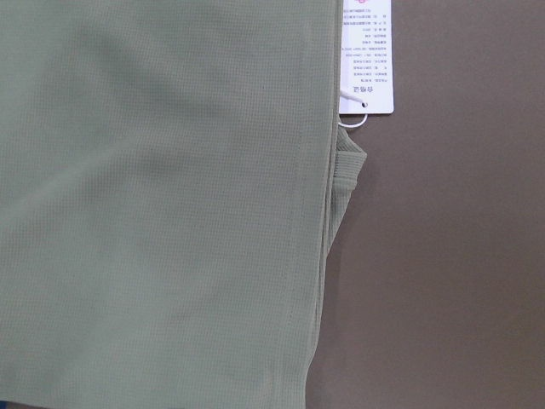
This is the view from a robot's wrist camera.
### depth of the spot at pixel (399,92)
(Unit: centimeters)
The camera is separated from the spot at pixel (399,92) by 27.8 centimeters.

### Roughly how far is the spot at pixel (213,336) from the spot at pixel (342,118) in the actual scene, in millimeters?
The distance of the spot at pixel (213,336) from the spot at pixel (342,118) is about 176 millimeters.

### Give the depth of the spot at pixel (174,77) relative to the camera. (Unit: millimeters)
In this image, the depth of the spot at pixel (174,77) is roughly 277 millimeters.

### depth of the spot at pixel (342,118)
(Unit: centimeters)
The spot at pixel (342,118) sits 27.8 centimeters from the camera.

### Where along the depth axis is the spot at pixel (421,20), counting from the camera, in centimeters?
From where the picture was taken, the spot at pixel (421,20) is about 28.0 centimeters away.

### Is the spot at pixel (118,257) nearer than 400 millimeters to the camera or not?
Yes

